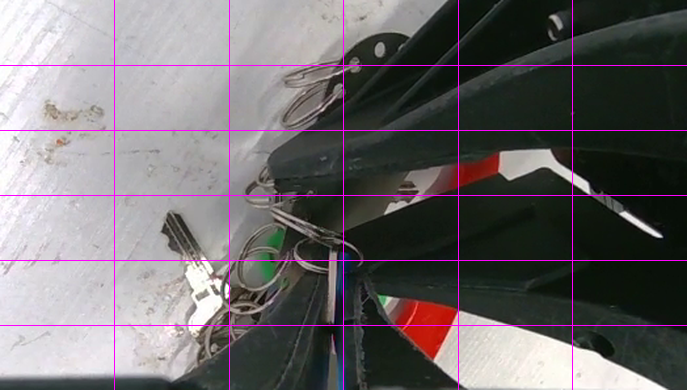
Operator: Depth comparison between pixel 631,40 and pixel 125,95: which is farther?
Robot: pixel 125,95
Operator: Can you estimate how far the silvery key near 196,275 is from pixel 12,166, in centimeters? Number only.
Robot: 6.2
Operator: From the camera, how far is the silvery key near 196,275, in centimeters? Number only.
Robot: 18.7
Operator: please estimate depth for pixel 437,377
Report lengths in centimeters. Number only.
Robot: 7.7
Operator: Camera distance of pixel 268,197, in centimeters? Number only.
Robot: 18.7
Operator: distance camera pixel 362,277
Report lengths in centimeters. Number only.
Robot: 13.5
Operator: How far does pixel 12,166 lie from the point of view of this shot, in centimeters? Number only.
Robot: 16.0
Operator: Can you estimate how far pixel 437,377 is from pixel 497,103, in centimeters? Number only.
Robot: 5.3
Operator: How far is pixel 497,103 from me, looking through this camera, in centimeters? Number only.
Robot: 10.5
